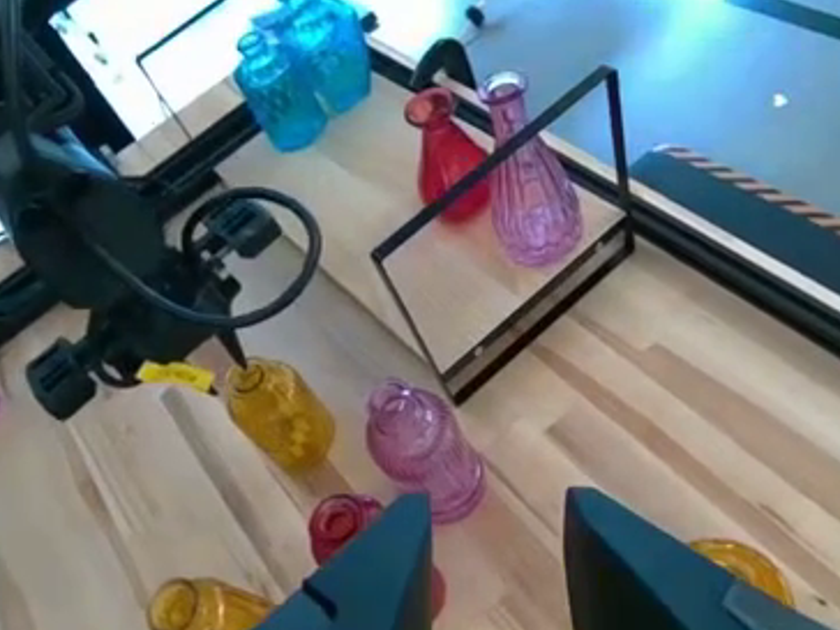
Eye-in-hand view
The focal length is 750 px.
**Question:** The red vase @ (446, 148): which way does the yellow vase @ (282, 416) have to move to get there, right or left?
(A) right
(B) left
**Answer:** A

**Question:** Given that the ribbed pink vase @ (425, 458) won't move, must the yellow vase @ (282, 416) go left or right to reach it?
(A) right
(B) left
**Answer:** A

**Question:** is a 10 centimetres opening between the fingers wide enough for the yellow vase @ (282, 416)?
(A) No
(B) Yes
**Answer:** B

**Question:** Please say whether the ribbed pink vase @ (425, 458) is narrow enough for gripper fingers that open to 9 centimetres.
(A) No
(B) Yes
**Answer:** B

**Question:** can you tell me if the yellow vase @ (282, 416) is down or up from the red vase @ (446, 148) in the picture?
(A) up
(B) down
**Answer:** B

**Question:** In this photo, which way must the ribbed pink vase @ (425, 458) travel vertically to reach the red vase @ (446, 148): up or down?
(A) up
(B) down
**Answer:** A

